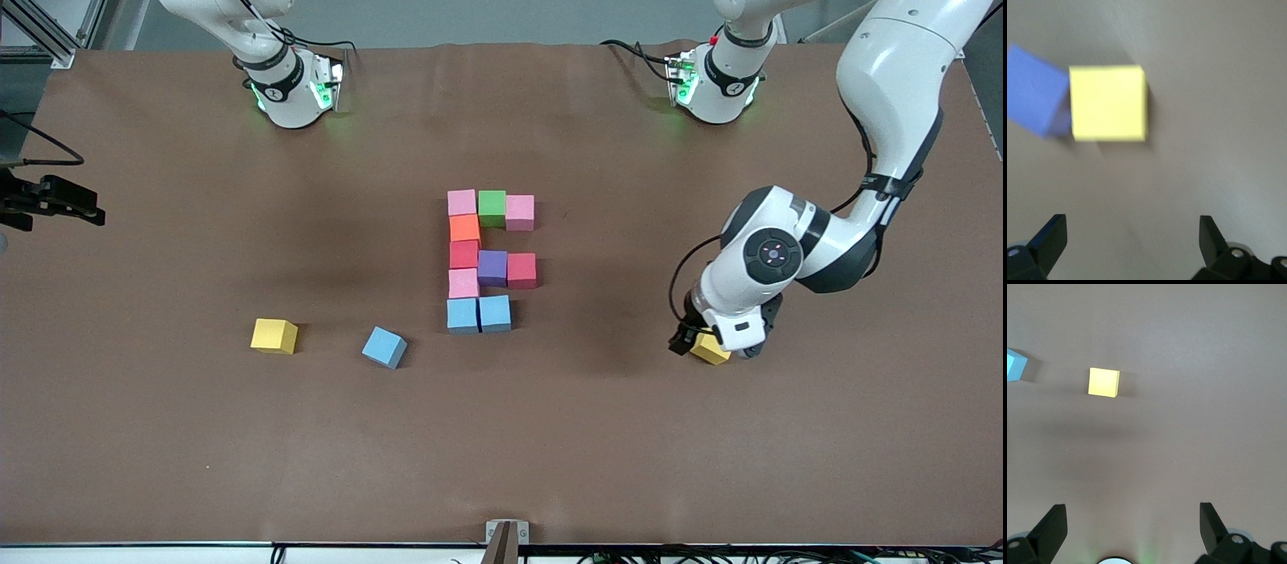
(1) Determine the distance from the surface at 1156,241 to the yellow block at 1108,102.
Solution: Roughly 183 millimeters in a straight line.
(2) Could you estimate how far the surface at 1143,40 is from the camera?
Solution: Estimated at 245 millimeters.
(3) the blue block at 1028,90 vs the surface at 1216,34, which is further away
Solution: The surface at 1216,34.
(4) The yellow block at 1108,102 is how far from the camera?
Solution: 196 millimeters or so.
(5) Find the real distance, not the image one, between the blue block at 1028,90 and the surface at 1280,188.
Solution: About 286 millimeters apart.
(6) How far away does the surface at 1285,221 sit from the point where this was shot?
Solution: I'd say 267 millimeters.
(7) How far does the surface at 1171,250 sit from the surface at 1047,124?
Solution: 208 millimeters
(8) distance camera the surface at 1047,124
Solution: Somewhere near 204 millimeters.
